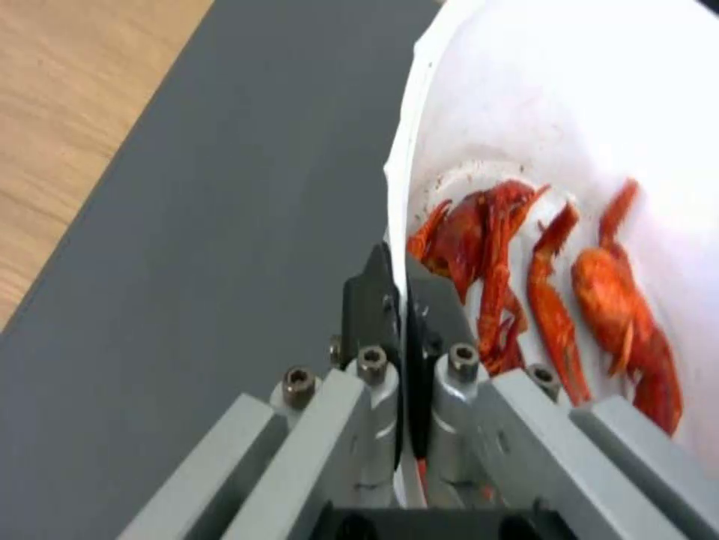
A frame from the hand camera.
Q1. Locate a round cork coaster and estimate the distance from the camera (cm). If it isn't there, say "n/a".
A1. n/a

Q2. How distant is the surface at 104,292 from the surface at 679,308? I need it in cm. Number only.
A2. 31.2

